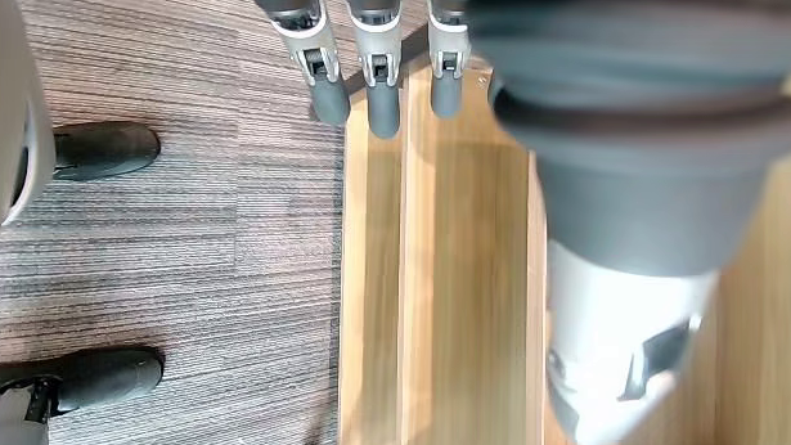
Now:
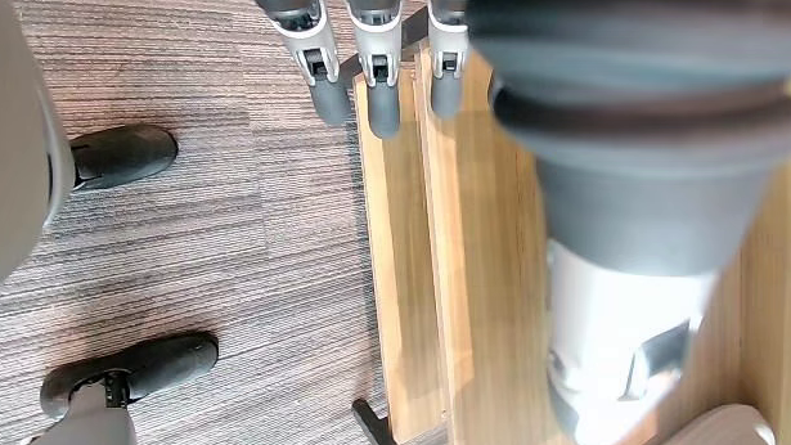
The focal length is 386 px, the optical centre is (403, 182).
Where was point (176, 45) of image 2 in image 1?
[179, 53]
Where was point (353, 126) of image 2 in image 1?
[341, 152]
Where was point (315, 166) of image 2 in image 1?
[298, 187]
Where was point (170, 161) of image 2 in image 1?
[150, 161]
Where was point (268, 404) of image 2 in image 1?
[208, 438]
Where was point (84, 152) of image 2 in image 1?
[63, 140]
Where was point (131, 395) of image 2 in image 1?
[60, 406]
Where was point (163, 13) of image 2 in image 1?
[171, 22]
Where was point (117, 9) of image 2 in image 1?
[127, 12]
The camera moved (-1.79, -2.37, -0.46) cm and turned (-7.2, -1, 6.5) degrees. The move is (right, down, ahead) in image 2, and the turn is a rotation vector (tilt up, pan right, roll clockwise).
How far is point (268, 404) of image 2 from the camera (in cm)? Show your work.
In image 1: (208, 438)
Lens distortion: small
Corrected for the turn = (208, 438) rotated by (7.2, 1, -6.5) degrees = (255, 390)
Shift in y = 390 - 404 = -14 px
Pixels from centre = 390 - 182 = 208 px
Depth = (focal length × move down - pixels from centre × move ahead) / shift = (386 × (-2.37) - 208 × (-0.46)) / (-14) = (-914.82 - (-95.68)) / (-14) = -819.14 / (-14) = 58.5 cm
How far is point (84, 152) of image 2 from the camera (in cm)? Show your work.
In image 1: (63, 140)
Lens distortion: small
Corrected for the turn = (63, 140) rotated by (7.2, 1, -6.5) degrees = (64, 130)
Shift in y = 130 - 152 = -22 px
Pixels from centre = 130 - 182 = -52 px
Depth = (focal length × move down - pixels from centre × move ahead) / shift = (386 × (-2.37) - (-52) × (-0.46)) / (-22) = (-914.82 - 23.92) / (-22) = -938.74 / (-22) = 42.7 cm
